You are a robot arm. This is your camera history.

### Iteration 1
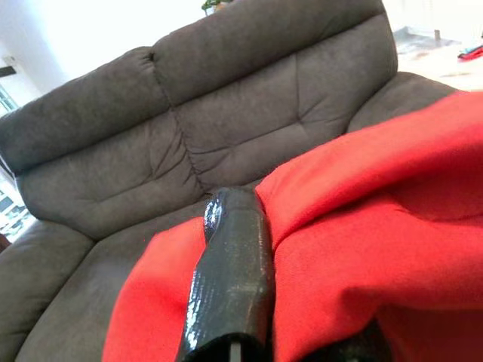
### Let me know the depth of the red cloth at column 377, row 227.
5.7 cm

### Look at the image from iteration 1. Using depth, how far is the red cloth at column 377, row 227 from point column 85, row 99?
111.2 cm

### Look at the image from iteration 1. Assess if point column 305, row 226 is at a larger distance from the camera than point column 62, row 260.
nope


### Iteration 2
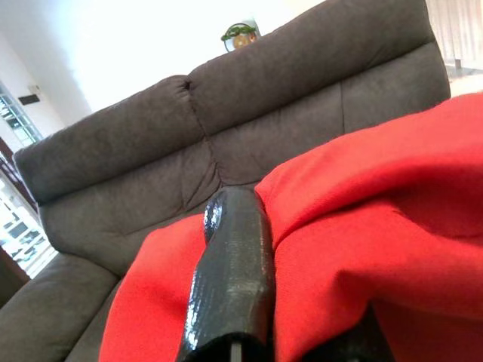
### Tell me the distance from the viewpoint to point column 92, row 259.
103.9 cm

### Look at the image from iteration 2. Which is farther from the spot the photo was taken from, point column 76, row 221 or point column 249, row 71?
point column 76, row 221

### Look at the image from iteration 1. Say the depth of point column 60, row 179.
109.2 cm


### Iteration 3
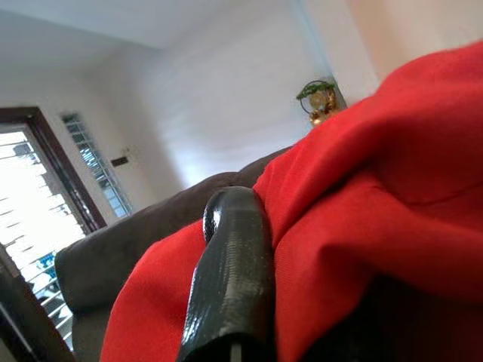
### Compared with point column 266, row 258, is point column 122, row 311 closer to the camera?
nope

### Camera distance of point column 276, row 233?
6.6 cm

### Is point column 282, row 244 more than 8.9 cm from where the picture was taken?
nope

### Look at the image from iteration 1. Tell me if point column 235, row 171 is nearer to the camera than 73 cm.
nope


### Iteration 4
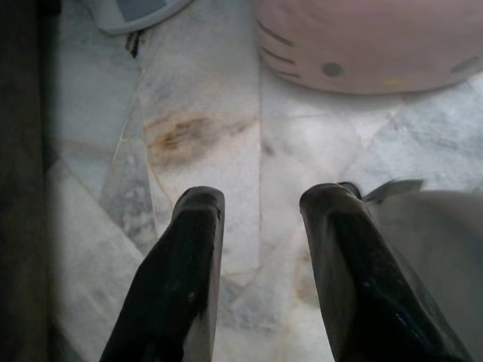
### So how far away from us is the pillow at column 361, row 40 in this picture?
40.3 cm

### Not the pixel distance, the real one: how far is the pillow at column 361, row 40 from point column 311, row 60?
8.7 cm

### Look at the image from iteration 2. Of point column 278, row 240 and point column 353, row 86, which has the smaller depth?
point column 278, row 240

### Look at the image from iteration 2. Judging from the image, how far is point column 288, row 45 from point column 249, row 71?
12.8 cm


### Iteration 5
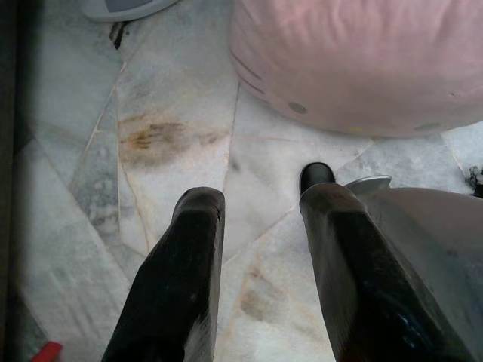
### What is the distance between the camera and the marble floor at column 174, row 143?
65.9 cm

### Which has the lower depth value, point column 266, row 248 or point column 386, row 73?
point column 386, row 73

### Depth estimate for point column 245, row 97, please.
62.3 cm


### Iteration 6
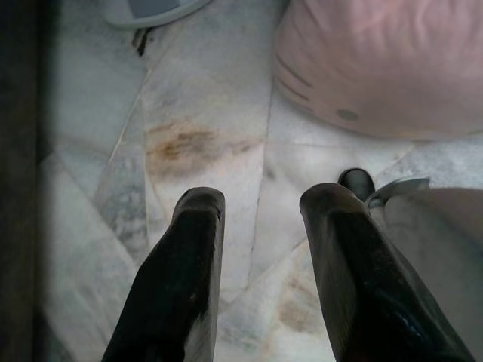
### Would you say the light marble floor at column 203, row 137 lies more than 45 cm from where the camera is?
yep

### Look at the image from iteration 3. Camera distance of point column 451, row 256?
6.9 cm

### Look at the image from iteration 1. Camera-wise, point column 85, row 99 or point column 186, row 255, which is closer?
point column 186, row 255

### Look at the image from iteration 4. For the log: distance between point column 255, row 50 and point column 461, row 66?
36.4 cm

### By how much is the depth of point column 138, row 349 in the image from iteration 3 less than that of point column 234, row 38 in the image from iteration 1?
81.6 cm

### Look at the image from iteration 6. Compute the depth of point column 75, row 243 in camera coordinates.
70.3 cm

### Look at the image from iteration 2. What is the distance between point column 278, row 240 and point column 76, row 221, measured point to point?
113.4 cm

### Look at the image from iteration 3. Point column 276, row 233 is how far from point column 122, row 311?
5.6 cm

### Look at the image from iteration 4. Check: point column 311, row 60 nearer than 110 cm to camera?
yep

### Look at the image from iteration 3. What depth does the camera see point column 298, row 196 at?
6.6 cm

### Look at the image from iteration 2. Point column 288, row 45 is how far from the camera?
85.0 cm

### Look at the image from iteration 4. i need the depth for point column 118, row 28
65.8 cm

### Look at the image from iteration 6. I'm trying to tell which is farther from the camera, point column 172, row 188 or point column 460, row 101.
point column 172, row 188

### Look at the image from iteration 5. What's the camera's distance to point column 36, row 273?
75.3 cm

